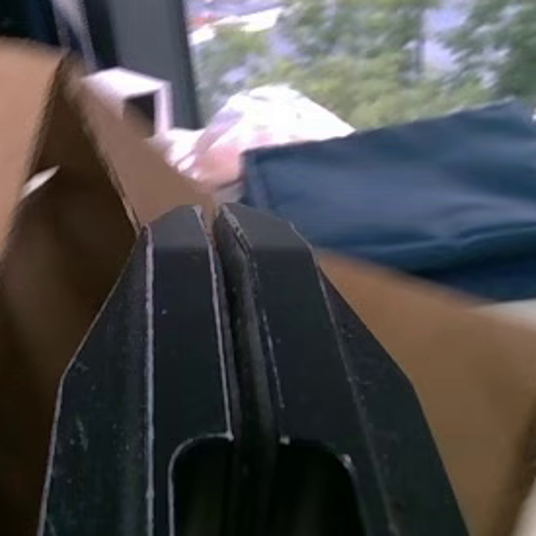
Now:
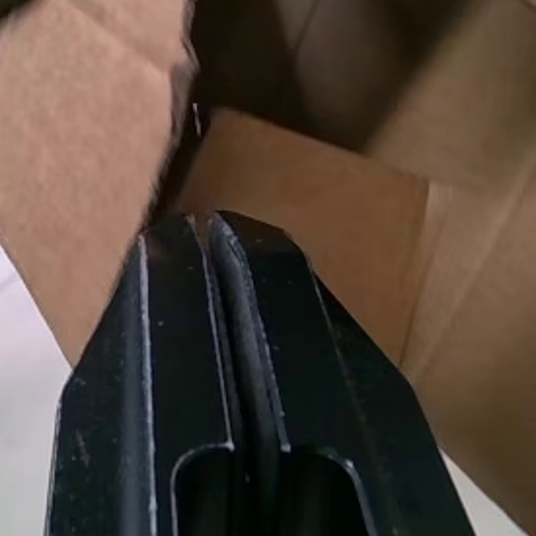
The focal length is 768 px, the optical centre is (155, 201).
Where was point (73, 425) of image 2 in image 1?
on the gripper
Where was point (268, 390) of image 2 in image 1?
on the gripper
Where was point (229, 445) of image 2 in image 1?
on the gripper
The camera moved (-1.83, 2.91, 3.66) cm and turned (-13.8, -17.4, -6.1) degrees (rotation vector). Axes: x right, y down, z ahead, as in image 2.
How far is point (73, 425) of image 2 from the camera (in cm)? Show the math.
Match in image 1: it moves with the camera, so can't triangulate
Estimated depth ≈ 6.3 cm
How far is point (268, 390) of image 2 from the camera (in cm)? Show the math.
Match in image 1: it moves with the camera, so can't triangulate
Estimated depth ≈ 6.4 cm
